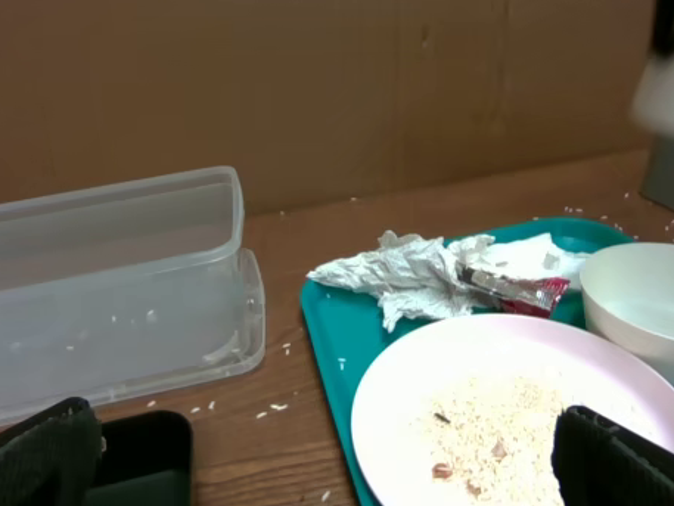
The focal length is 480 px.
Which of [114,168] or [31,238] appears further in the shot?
[114,168]

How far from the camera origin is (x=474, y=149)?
2.065 ft

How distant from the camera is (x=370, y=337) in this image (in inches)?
14.74

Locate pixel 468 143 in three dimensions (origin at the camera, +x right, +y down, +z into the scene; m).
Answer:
(0.169, -0.141, 0.624)

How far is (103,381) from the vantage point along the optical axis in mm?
351

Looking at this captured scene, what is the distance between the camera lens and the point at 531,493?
244 millimetres

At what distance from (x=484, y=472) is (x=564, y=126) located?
1.725ft

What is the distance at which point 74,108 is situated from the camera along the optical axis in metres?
0.516

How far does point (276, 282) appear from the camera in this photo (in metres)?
0.468

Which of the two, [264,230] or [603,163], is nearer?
[264,230]

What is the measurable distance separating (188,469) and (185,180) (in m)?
0.258

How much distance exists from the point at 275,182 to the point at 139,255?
0.200 meters

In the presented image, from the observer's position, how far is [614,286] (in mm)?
365

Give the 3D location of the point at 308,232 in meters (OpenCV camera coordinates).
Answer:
(-0.033, -0.024, 0.554)

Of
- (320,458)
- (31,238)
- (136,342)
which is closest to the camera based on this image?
(320,458)

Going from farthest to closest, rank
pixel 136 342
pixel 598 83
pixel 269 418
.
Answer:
pixel 598 83 → pixel 136 342 → pixel 269 418

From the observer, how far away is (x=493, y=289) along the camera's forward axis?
1.193 feet

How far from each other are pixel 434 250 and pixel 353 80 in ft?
0.860

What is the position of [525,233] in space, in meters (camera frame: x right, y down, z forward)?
(0.184, -0.019, 0.471)

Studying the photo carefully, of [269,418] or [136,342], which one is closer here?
[269,418]

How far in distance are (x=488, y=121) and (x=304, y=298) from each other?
36.7cm

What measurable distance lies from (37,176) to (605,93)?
712 mm

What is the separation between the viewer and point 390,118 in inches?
23.13
